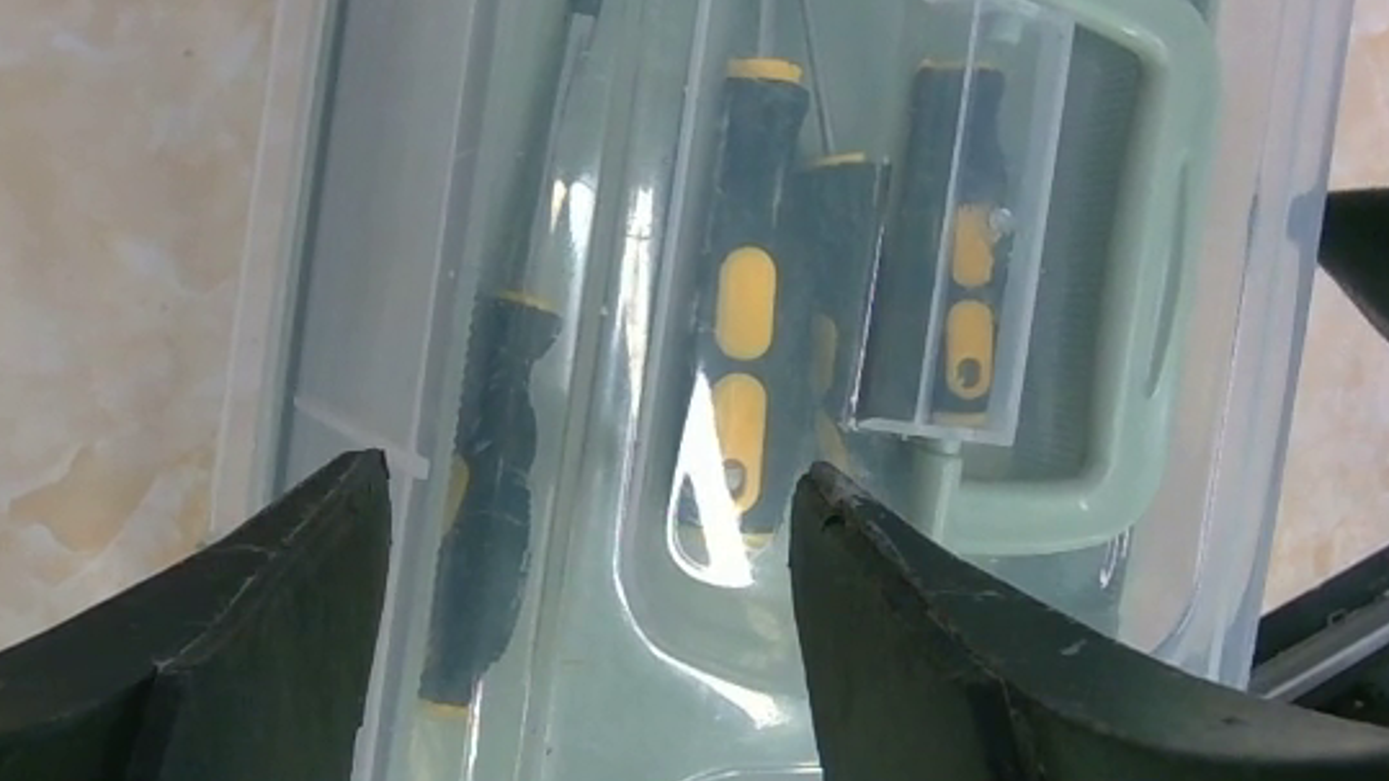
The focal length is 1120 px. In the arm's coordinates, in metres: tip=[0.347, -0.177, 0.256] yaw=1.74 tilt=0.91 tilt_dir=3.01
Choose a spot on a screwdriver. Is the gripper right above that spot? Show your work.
Screwdriver: pixel (483, 570)
Spot straight below the gripper: (475, 449)
Error right in the picture ≈ 0.000 m
Error up in the picture ≈ -0.020 m
Picture right, in the arm's axes = (cos(yaw), sin(yaw)) = (cos(1.74), sin(1.74)) = (-0.168, 0.986)
Picture up, in the arm's axes = (-sin(yaw), cos(yaw)) = (-0.986, -0.168)
Move = error right · picture right + error up · picture up = 0.000 · (-0.168, 0.986) + (-0.020) · (-0.986, -0.168) = (0.020, 0.003) m
Goal = tip + move = (0.347, -0.177) + (0.020, 0.003) = (0.367, -0.174) m
Length of the move = √(0.020² + 0.003²) = 0.02022 m
Lined up (within 0.02 m)? 0.02022 ≥ 0.02, so no
